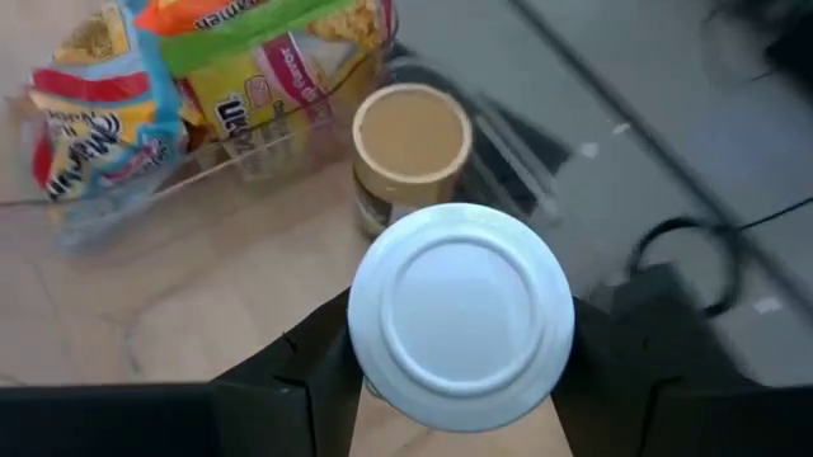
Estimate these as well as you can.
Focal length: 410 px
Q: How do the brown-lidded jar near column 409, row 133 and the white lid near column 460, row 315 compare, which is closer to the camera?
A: The white lid.
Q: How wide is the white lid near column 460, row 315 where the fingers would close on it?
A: 4.6 centimeters.
